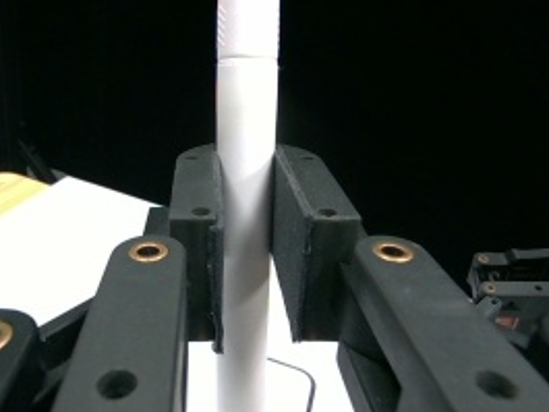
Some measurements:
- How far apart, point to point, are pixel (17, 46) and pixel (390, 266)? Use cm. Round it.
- roughly 136 centimeters
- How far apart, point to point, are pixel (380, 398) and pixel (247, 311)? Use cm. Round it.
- roughly 4 centimeters
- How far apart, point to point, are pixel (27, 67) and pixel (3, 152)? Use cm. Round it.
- roughly 26 centimeters
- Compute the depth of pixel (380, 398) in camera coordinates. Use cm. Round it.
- roughly 7 centimeters
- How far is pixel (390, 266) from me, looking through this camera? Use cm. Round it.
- roughly 8 centimeters
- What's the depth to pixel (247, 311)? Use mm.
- roughly 104 millimeters
